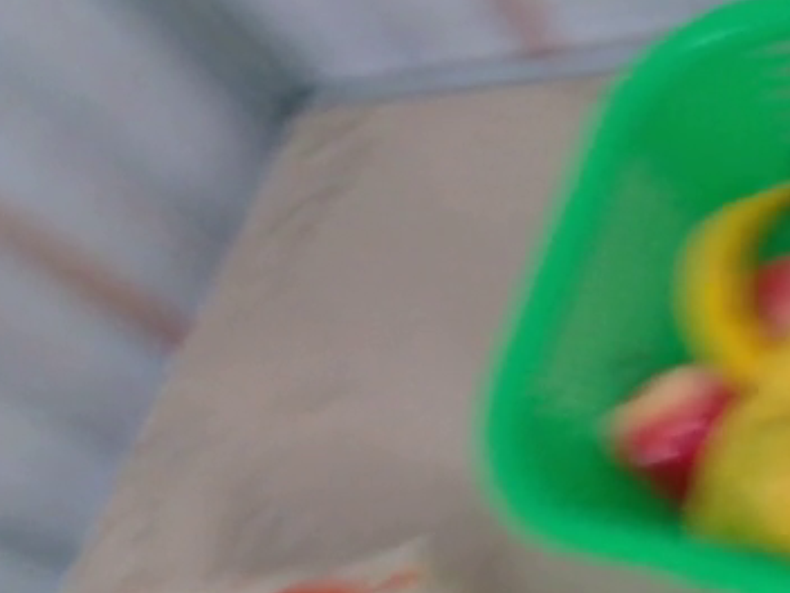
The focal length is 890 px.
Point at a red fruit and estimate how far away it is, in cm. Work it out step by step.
Location: (660, 427)
Opposite edges: (640, 474), (692, 365)
Apparent size = sqrt((692 - 640)^2 + (474 - 365)^2) = 121 px
True size: about 5.4 cm
Depth = focal length * true size / apparent size = 890 * 5.4 / 121 = 39.7 cm
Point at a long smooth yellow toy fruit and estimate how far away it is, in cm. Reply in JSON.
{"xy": [726, 331], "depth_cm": 40.3}
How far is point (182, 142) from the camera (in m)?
0.807
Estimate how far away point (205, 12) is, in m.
0.774
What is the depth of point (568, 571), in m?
0.442
